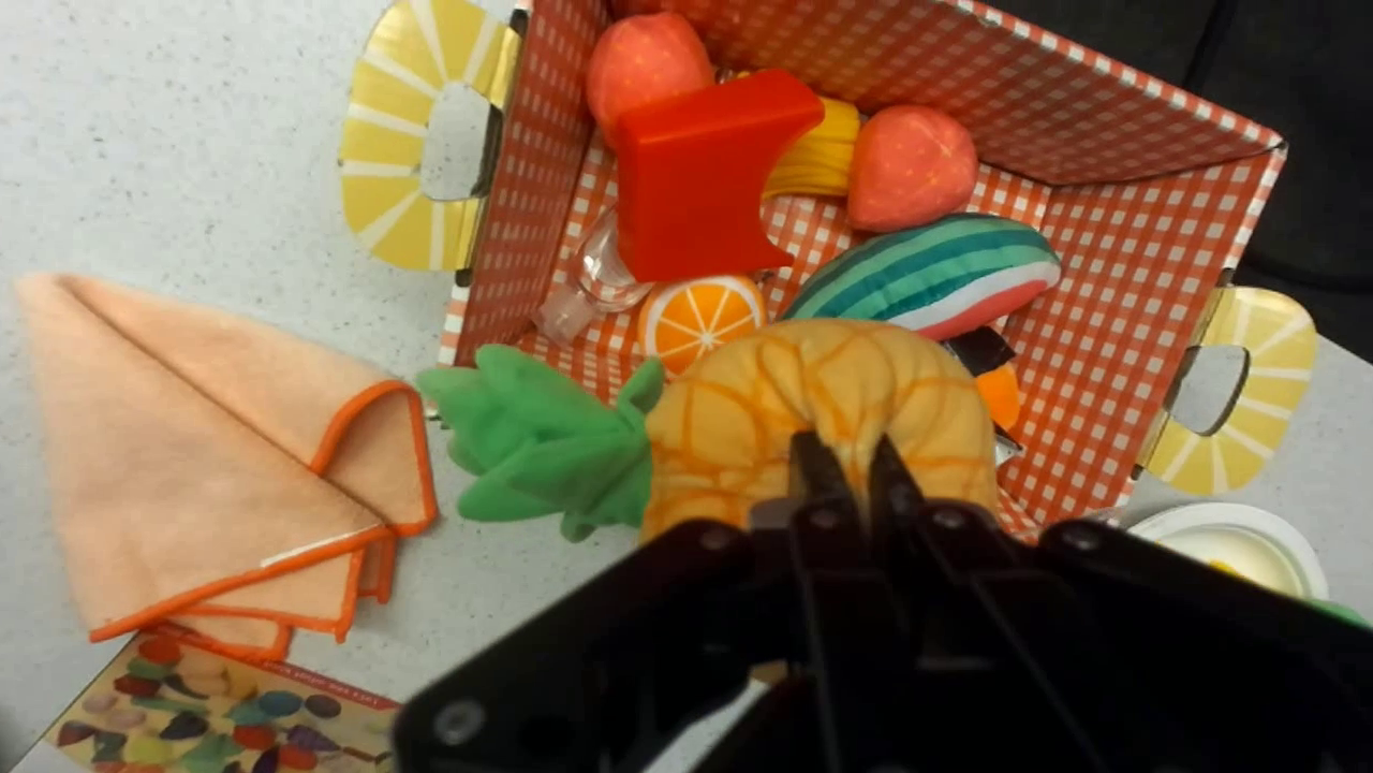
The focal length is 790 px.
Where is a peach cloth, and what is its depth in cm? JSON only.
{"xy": [240, 454], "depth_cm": 32.2}
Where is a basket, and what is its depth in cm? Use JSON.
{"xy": [1127, 164], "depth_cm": 31.4}
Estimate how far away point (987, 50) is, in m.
0.265
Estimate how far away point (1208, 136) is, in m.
0.280
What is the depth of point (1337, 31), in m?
1.327
